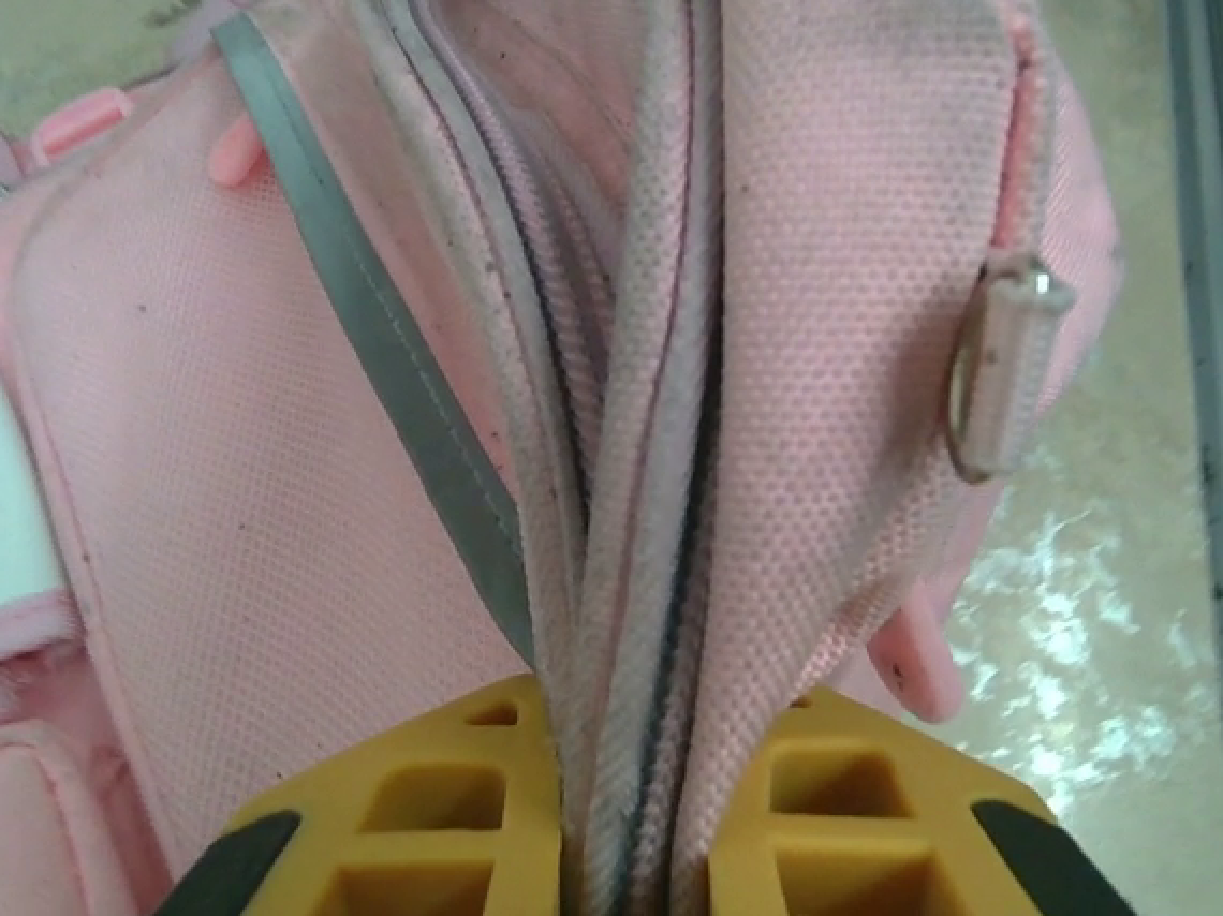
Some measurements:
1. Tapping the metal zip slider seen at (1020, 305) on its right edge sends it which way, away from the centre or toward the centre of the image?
toward the centre
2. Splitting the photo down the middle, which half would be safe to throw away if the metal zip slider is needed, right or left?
left
